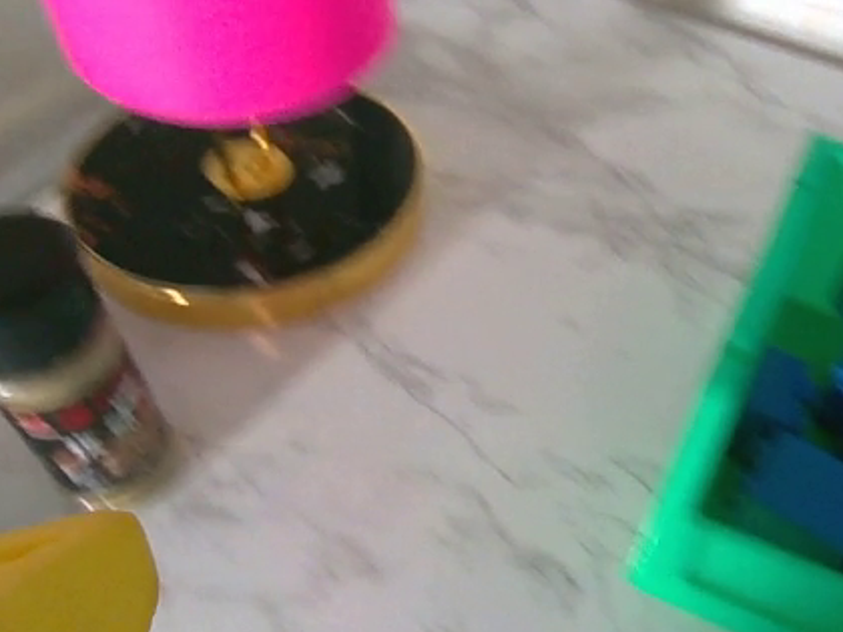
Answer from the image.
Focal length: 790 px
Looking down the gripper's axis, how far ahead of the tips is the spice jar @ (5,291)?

10 cm

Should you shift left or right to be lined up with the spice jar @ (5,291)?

left

